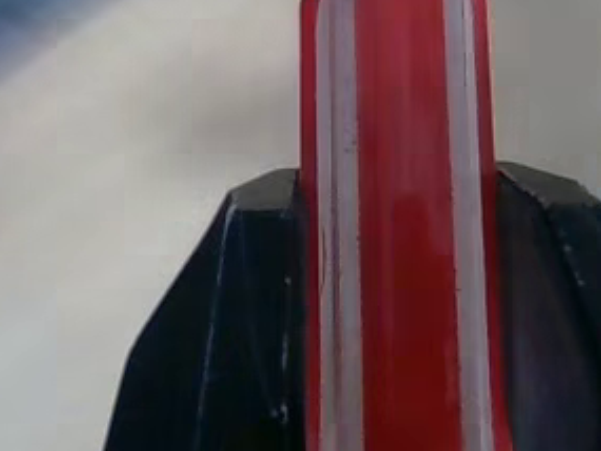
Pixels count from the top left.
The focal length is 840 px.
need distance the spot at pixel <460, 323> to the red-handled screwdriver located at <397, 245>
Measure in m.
Straight line: 0.011m.
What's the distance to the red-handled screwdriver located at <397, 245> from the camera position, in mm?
Roughly 91mm.
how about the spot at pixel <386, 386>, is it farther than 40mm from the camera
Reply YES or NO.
YES
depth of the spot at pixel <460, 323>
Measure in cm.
The spot at pixel <460, 323> sits about 9.1cm away.
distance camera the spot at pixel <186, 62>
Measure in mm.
Approximately 164mm.
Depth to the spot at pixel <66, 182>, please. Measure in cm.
The spot at pixel <66, 182> sits about 16.7cm away.
